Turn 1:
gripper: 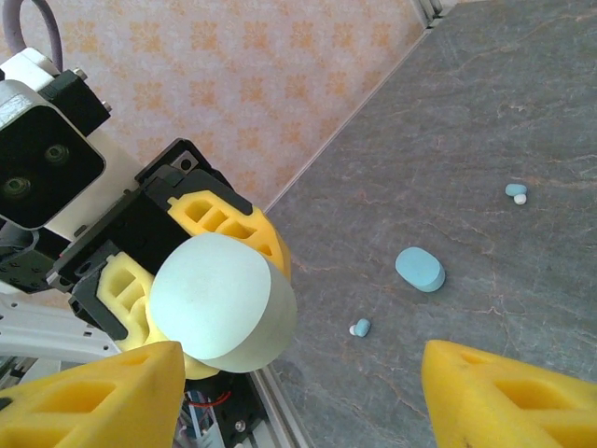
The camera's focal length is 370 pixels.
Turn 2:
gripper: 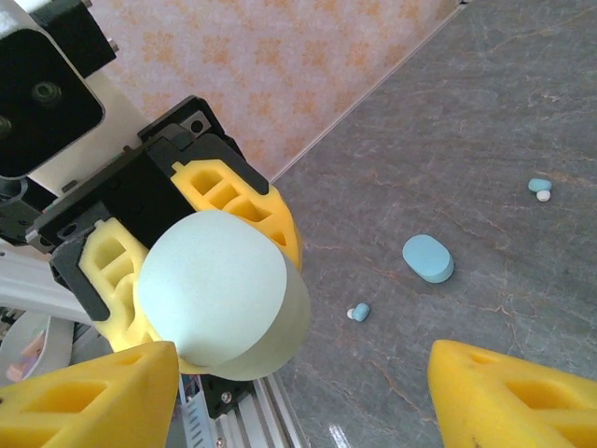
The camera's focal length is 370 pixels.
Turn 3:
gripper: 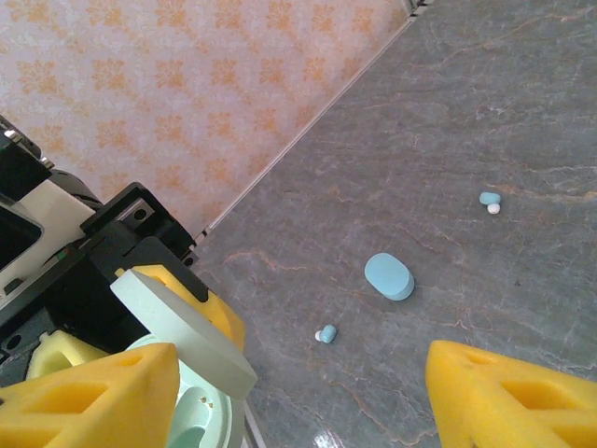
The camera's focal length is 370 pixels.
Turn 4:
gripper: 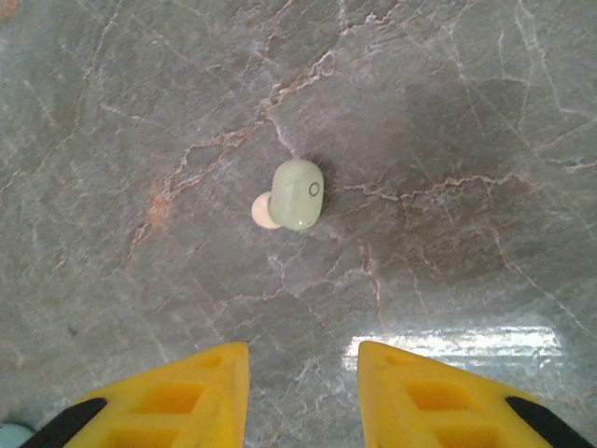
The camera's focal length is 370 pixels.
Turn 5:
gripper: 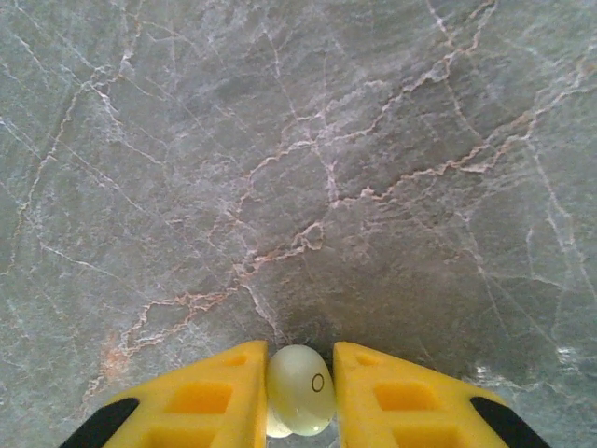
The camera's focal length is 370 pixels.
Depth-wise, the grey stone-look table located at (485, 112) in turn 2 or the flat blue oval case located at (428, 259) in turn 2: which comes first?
The flat blue oval case

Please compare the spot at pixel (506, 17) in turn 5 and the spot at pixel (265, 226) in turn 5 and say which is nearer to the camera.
The spot at pixel (506, 17) in turn 5

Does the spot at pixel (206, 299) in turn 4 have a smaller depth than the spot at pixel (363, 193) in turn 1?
Yes

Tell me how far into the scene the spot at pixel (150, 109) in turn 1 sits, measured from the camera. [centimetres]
63.9 cm

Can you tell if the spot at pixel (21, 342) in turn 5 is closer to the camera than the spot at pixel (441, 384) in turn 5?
No

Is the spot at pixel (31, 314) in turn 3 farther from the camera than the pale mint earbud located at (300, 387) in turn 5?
Yes

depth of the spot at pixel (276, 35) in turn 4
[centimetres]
10.8 cm

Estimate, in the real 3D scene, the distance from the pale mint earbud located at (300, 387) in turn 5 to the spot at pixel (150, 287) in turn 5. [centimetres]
5.3 cm

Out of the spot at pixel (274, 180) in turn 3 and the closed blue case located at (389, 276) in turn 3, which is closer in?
The closed blue case located at (389, 276) in turn 3

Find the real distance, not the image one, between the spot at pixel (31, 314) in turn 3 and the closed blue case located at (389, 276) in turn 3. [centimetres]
32.9 cm

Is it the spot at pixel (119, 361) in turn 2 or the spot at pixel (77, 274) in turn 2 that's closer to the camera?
The spot at pixel (119, 361) in turn 2

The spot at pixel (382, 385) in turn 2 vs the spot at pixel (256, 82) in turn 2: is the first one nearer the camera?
Yes

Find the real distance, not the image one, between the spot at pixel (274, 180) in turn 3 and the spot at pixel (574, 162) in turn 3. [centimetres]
44.1 cm

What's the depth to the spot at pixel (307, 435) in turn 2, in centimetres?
38.7 cm

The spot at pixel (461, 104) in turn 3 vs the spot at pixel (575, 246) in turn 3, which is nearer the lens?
The spot at pixel (575, 246) in turn 3

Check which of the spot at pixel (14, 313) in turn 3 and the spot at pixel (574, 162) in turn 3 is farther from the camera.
The spot at pixel (574, 162) in turn 3

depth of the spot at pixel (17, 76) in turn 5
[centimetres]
10.2 cm

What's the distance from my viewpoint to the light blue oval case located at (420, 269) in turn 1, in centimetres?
41.5 cm

